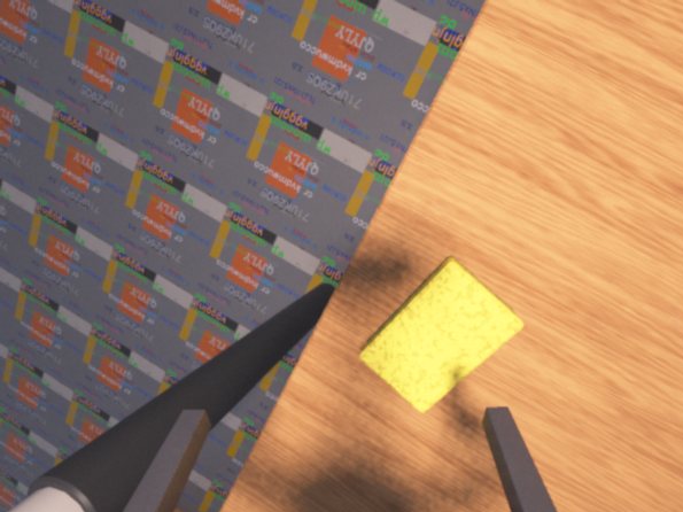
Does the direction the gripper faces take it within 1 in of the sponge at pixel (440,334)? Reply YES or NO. NO
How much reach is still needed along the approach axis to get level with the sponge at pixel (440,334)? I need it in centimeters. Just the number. 7.1
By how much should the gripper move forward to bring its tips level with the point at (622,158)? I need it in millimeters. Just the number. 111
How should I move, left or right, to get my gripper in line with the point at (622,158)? right
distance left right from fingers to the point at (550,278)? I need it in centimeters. right 12.1
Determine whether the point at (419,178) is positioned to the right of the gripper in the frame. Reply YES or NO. YES
